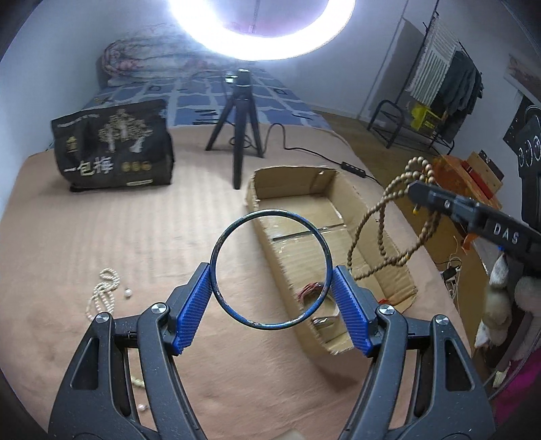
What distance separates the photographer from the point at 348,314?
84 millimetres

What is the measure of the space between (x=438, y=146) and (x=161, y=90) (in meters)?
3.387

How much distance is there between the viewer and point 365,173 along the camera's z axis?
0.519m

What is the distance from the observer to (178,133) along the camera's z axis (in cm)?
43.8

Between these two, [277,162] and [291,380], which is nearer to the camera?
[291,380]

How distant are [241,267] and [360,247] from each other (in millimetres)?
196

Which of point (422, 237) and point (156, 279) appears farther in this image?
point (156, 279)

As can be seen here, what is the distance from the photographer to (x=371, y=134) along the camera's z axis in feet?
5.576

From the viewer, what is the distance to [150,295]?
0.209 meters

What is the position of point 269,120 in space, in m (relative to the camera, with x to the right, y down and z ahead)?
(-0.004, -0.290, 0.602)

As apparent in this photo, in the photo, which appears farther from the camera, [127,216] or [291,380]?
[127,216]

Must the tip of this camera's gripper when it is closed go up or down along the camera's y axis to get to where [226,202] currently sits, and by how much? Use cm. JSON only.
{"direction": "up", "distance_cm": 5.4}

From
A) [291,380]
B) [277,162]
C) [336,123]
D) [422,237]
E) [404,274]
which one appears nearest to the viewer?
[422,237]

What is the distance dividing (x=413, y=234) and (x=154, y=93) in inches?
37.96

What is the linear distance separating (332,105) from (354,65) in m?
0.464

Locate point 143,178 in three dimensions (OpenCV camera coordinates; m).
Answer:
(-0.212, -0.060, 0.296)

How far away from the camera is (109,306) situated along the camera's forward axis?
180 mm

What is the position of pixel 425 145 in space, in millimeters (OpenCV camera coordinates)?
(2130, -950, 2193)

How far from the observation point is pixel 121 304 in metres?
0.188

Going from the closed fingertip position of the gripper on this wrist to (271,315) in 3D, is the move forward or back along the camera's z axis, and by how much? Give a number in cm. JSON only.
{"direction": "forward", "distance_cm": 10.1}

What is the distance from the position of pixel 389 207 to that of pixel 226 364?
0.453 metres

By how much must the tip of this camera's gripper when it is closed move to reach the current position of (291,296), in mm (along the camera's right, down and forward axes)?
(21, 48, 68)

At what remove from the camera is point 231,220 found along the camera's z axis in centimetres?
31.2

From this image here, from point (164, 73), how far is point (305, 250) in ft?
3.358

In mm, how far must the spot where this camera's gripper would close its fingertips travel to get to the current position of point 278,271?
101

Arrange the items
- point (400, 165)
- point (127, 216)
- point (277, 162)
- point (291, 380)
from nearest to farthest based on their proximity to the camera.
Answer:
point (291, 380)
point (127, 216)
point (277, 162)
point (400, 165)

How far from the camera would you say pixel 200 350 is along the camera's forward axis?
0.605ft
